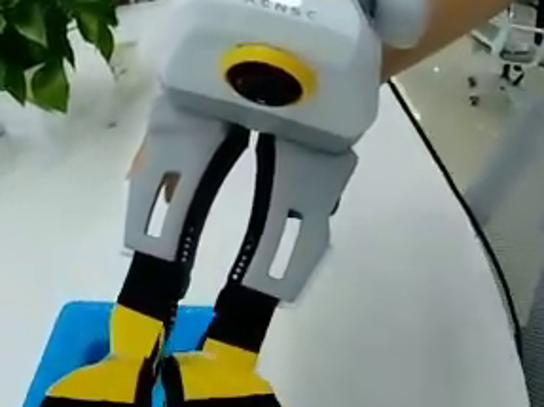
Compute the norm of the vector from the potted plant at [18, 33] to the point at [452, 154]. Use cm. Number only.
195.2
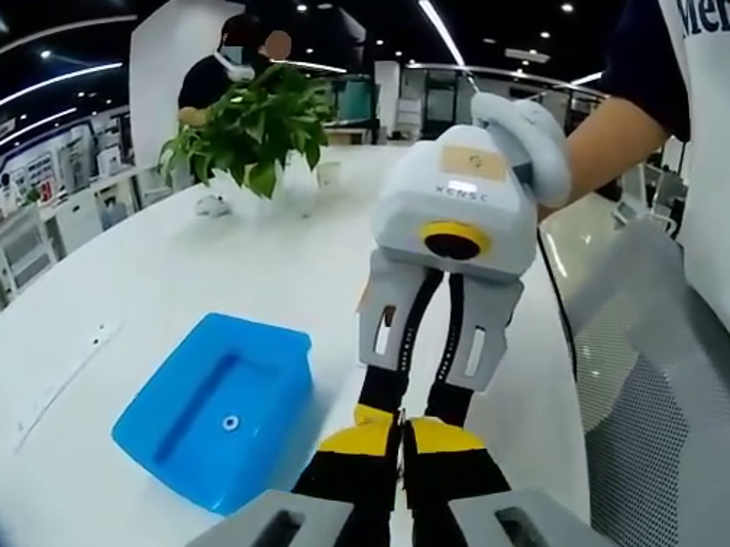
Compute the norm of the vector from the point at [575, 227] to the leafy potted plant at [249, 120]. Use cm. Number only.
324.0
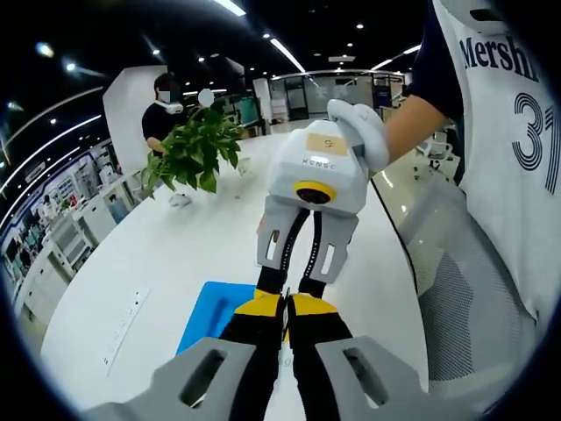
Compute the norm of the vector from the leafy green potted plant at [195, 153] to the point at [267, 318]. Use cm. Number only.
51.7
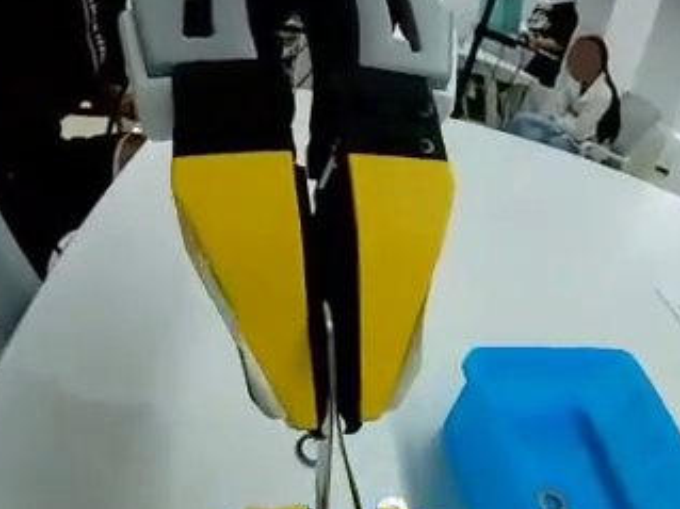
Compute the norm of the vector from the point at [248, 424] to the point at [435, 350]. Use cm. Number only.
12.9
